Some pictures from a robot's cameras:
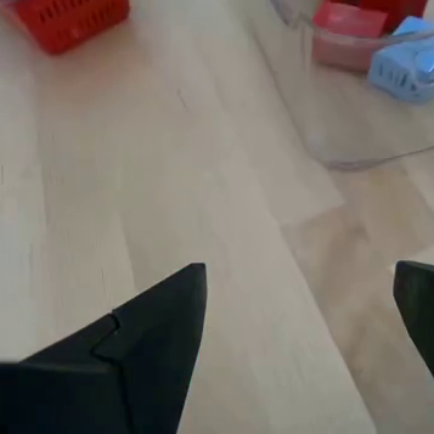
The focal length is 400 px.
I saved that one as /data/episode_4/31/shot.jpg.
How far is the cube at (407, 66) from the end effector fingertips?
Approx. 23.1 centimetres.
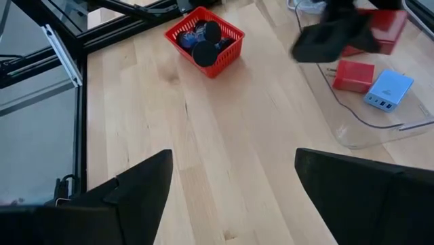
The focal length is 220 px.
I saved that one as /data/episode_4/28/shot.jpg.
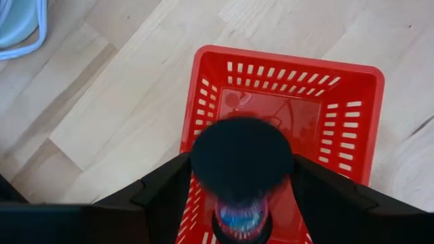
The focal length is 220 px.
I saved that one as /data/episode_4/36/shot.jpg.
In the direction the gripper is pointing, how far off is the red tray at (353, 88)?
Approx. 4.6 centimetres.
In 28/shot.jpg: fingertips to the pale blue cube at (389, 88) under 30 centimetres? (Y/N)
N.
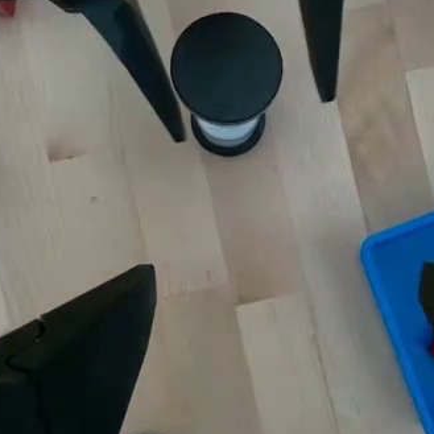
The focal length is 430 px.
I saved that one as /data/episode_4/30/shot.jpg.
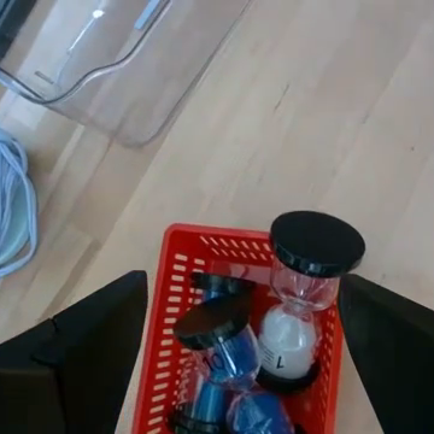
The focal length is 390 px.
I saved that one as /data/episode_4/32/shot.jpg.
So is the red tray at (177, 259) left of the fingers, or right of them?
Left.
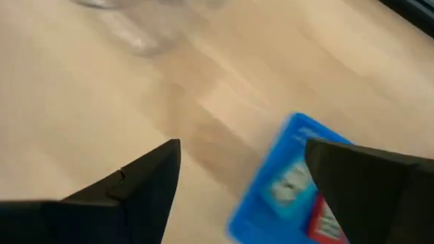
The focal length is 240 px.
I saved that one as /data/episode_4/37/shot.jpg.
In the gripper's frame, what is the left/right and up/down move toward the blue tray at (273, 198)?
Right by 3.7 centimetres / down by 10.5 centimetres.
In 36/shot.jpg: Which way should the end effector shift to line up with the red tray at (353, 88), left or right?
Right.
